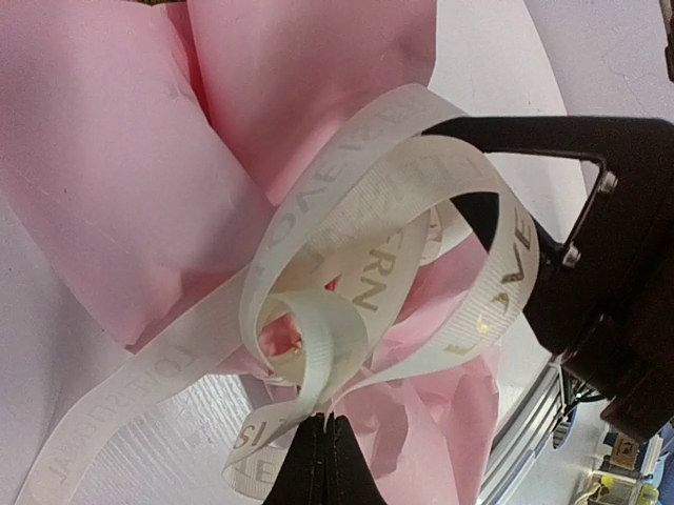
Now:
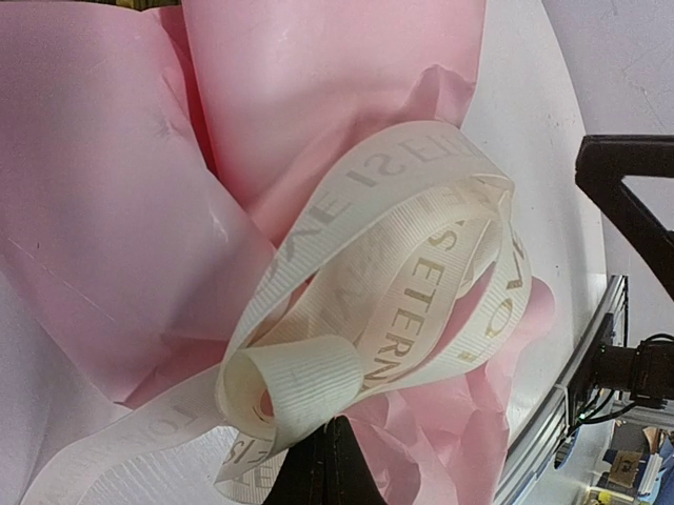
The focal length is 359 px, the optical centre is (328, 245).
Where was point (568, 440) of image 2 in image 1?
[565, 419]
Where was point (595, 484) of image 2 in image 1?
[597, 468]
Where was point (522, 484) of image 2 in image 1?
[521, 462]
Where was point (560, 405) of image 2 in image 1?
[554, 385]
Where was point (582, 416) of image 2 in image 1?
[579, 395]
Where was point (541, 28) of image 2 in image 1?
[519, 20]
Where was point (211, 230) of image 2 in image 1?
[210, 174]
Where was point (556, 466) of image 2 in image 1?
[555, 446]
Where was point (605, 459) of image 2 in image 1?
[605, 442]
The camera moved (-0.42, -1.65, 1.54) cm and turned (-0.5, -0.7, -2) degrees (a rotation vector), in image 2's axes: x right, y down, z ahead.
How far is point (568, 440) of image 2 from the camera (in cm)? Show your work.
Match in image 1: (565, 419)
Lens distortion: too large to triangulate
Depth by eye ≈ 35.2 cm
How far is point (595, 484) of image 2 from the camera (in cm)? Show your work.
Match in image 1: (597, 468)
Lens distortion: too large to triangulate
Depth by eye ≈ 51.3 cm
